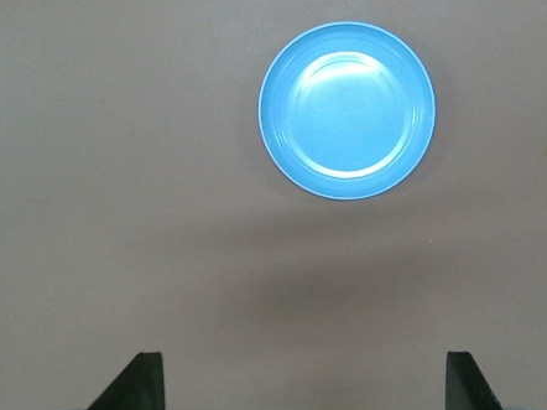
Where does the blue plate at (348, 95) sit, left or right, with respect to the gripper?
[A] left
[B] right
B

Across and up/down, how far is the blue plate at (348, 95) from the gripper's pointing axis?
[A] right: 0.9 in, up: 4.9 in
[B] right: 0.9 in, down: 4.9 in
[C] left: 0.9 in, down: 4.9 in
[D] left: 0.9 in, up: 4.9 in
A

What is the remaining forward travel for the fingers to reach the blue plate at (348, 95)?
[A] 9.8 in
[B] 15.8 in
B

